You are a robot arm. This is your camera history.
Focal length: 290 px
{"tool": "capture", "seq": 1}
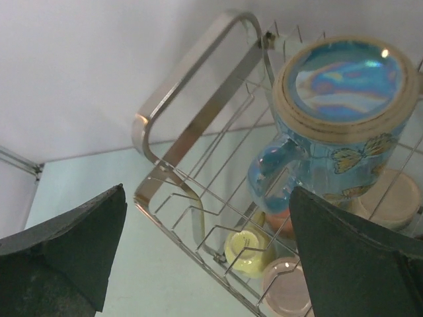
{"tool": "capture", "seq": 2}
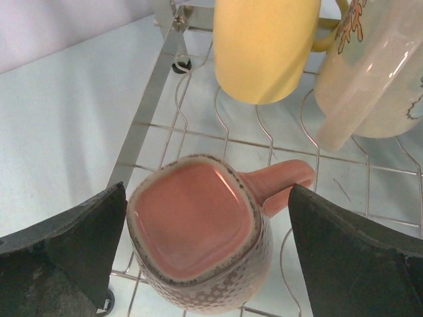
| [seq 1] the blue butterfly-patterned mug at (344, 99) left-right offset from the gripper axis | 8.3 cm to the right |
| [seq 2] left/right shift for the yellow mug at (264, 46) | 4.1 cm to the right |
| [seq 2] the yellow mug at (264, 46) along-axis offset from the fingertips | 10.7 cm |
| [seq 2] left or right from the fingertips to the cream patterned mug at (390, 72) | right |
